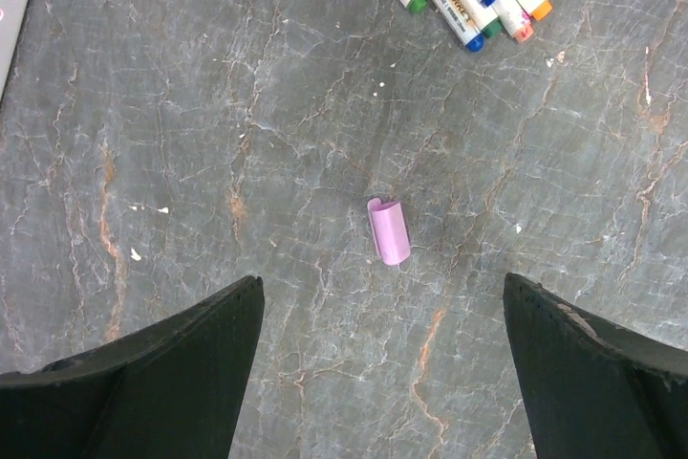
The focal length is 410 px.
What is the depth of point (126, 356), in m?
0.078
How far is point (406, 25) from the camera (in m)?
0.253
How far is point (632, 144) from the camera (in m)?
0.259
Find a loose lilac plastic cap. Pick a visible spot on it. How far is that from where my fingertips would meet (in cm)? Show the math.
Where the fingertips would meet: pixel (381, 282), depth ~ 14.9 cm
Loose lilac plastic cap: pixel (388, 230), depth ~ 27.0 cm
Forward = object depth - fingertip depth = 27.0 - 14.9 = 12.1 cm
Right of the fingertips ~ 0.3 cm
Down from the fingertips ~ -1.8 cm
Total distance = sqrt(forward**2 + right**2 + down**2) = sqrt(12.1**2 + 0.3**2 + (-1.8)**2) = 12.2 cm
